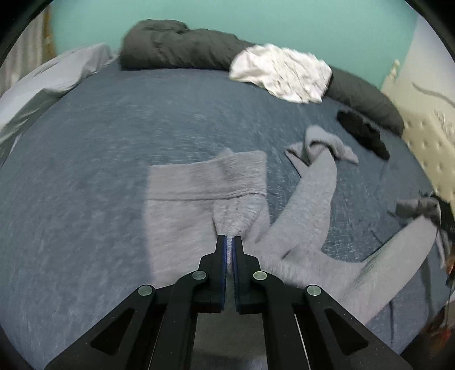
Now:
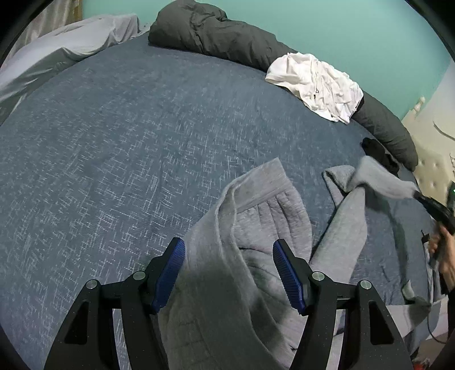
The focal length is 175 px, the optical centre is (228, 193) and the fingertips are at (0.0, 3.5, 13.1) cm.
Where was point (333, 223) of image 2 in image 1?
[294, 192]
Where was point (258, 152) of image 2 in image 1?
[217, 144]
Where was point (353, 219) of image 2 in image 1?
[314, 185]
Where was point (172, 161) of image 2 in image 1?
[144, 165]
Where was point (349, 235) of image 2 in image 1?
[310, 199]
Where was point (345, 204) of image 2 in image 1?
[307, 174]
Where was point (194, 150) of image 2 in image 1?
[161, 153]
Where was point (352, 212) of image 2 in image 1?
[312, 179]
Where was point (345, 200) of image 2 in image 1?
[308, 170]
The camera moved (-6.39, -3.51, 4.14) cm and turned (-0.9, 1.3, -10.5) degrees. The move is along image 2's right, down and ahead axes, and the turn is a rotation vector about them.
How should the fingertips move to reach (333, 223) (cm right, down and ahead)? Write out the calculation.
In image 1: (294, 192)
Lens distortion: too large to triangulate
Depth by eye ≈ 24.7 cm
Right of the camera ≈ 17.2 cm
Down from the camera ≈ 4.9 cm
Offset = (right, down, depth) - fingertips = (17.2, 4.9, 24.7) - (0.0, 3.5, 13.1) = (17.2, 1.4, 11.6) cm
Between the fingers? no
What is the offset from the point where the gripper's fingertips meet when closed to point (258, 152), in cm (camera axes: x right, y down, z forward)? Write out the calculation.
In image 1: (217, 144)
Lens distortion: small
Without the rotation = (217, 144) rotated by (0.9, -1.3, 10.5) degrees = (222, 139)
Parallax in x = 222 - 258 = -36 px
Pixels from centre = 222 - 228 = -6 px
Depth = (focal length * move right - pixels from centre * move ahead) / parallax = (175 * (-6.39) - (-6) * 4.14) / (-36) = (-1118.25 - (-24.84)) / (-36) = -1093.41 / (-36) = 30.4 cm
Right of the camera ≈ 5.4 cm
Down from the camera ≈ -7.3 cm
Offset = (right, down, depth) - fingertips = (5.4, -7.3, 30.4) - (0.0, 3.5, 13.1) = (5.4, -10.8, 17.3) cm
Between the fingers? no
